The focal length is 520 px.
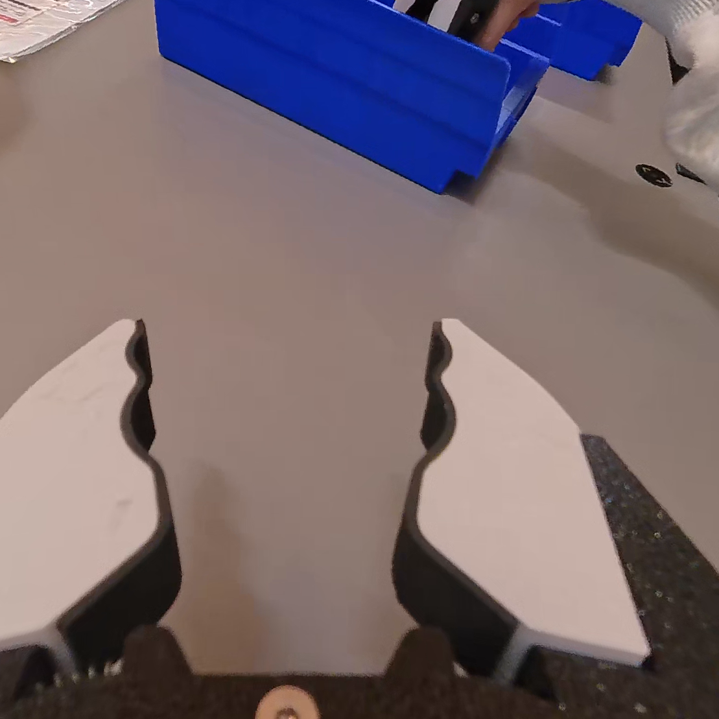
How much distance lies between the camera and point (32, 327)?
0.770ft

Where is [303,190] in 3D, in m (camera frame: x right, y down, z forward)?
(-0.042, -0.119, 0.364)

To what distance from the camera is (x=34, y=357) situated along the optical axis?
0.740 feet

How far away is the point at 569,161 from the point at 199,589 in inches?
18.83

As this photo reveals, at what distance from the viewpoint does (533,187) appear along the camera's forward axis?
0.456 m

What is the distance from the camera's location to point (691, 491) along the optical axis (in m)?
0.300

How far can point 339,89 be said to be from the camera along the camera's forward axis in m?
0.378

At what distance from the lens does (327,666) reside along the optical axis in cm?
19.1

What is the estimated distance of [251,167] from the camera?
0.364 meters

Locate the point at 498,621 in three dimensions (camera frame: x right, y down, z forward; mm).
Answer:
(16, 31, 65)

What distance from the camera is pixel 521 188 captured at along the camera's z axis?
0.449 metres

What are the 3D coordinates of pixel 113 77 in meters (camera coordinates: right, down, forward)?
(-0.192, -0.219, 0.383)

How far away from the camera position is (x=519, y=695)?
0.053 m
